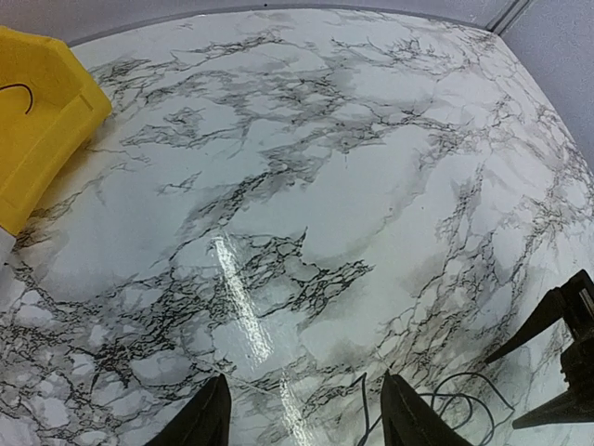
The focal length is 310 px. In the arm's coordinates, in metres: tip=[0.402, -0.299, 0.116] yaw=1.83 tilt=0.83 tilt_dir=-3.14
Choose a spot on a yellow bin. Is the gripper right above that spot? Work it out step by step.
Yellow bin: at (54, 106)
Going straight down, the gripper lands at: (263, 368)
Offset right in the image ≈ -0.197 m
Offset up in the image ≈ 0.189 m
Image right, in the arm's axes = (cos(yaw), sin(yaw)) = (cos(1.83), sin(1.83)) = (-0.256, 0.967)
Image up, in the arm's axes = (-sin(yaw), cos(yaw)) = (-0.967, -0.256)
Move = offset right × image right + offset up × image up = -0.197 × (-0.256, 0.967) + 0.189 × (-0.967, -0.256) = (-0.132, -0.239) m
Target = tip + move = (0.402, -0.299) + (-0.132, -0.239) = (0.270, -0.538) m
Distance to move = √((-0.132)² + (-0.239)²) = 0.273 m
Lined up (within 0.02 m)? 0.273 ≥ 0.02, so no
